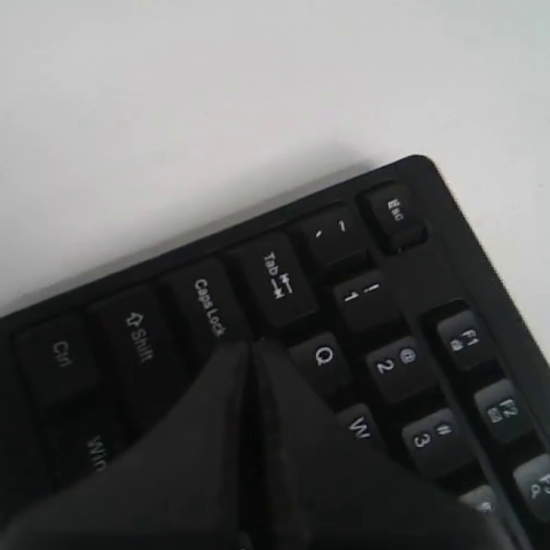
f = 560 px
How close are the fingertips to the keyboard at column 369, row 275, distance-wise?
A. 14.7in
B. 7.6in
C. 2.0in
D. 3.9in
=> C
